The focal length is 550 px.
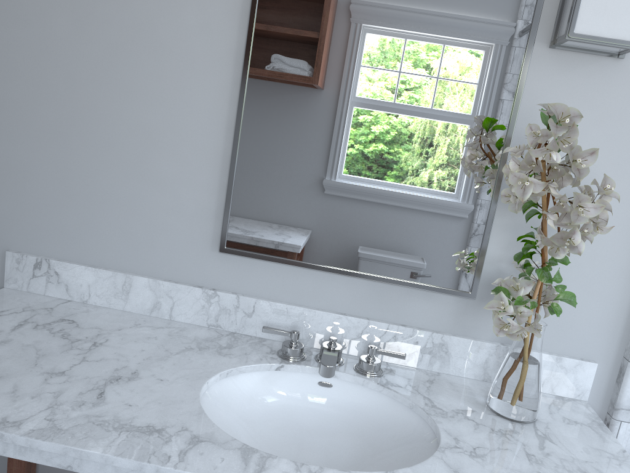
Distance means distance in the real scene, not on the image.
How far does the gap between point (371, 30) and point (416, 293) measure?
0.68 m

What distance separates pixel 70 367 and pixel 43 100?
0.75m

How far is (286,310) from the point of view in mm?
1497

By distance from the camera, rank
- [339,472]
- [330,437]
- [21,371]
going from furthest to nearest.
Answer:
[330,437] > [21,371] > [339,472]

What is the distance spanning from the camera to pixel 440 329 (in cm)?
148

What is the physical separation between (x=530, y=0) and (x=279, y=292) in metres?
0.96

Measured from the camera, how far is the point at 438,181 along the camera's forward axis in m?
1.38

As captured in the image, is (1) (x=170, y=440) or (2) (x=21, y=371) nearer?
(1) (x=170, y=440)

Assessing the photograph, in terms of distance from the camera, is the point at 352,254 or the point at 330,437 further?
the point at 352,254

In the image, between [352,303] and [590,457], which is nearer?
[590,457]

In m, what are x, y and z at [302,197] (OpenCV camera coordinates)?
(-0.03, -0.10, 1.43)

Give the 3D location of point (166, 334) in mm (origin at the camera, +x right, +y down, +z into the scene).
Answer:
(-393, 258, 1444)

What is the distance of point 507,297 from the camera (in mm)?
1239

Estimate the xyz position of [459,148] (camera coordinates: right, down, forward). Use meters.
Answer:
(0.36, -0.22, 1.36)

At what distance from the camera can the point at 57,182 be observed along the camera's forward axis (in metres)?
1.52

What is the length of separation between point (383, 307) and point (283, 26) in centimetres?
77

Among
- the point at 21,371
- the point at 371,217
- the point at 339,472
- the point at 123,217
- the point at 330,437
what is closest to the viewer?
the point at 339,472

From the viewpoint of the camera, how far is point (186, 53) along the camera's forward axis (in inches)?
55.9

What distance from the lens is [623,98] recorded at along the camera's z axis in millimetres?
1327

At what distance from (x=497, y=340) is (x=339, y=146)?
67cm

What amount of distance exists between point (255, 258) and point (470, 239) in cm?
57

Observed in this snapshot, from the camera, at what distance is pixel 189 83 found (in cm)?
143

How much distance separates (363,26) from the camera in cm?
134
